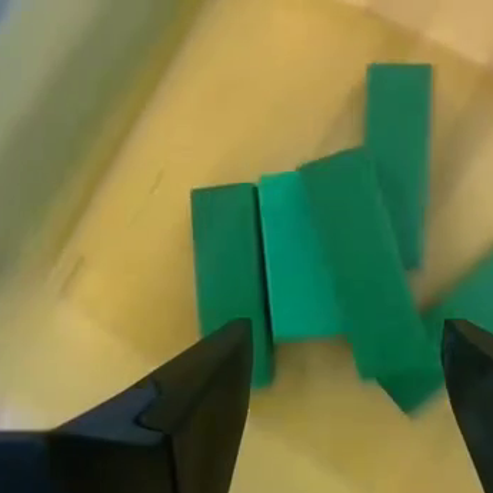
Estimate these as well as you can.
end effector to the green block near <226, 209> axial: 7 centimeters
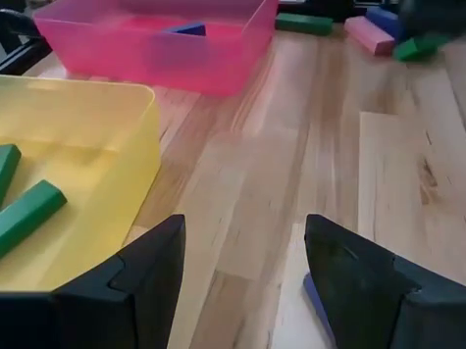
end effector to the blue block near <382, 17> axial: 34 centimeters
